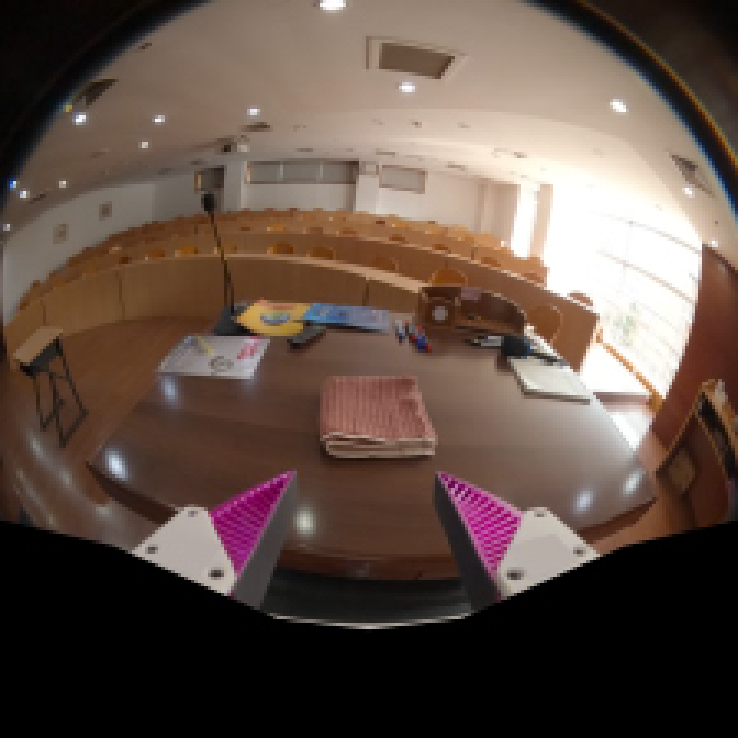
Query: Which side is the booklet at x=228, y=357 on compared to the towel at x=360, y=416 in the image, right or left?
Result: left
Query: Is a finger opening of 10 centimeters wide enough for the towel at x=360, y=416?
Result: no
